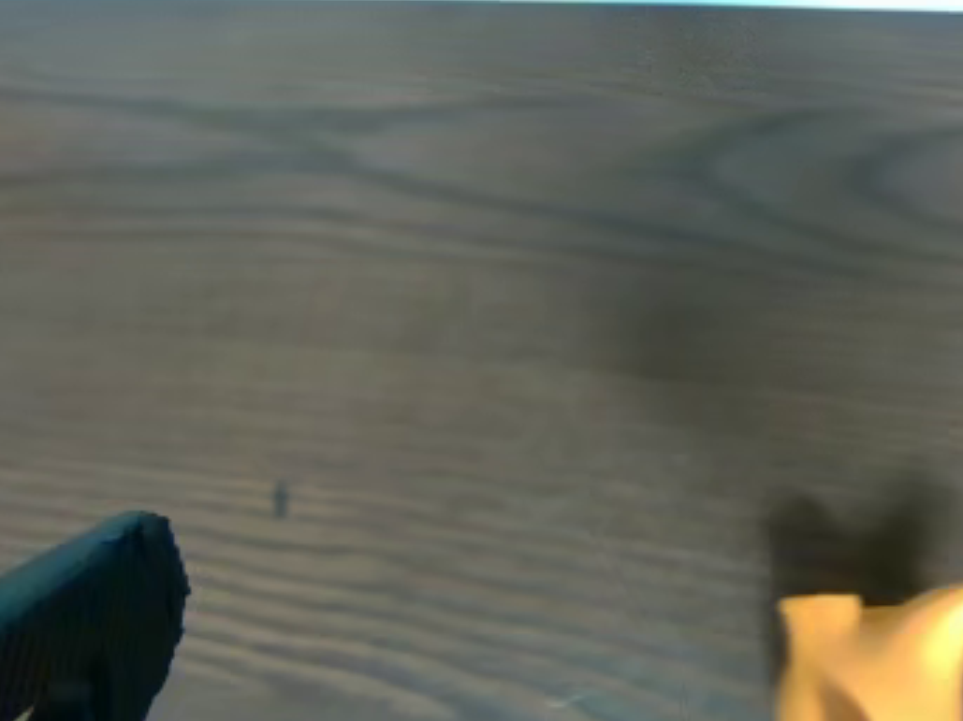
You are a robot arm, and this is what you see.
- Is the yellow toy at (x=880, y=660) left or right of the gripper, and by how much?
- 90 mm to the right
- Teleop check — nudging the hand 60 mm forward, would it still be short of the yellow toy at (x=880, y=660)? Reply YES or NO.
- YES
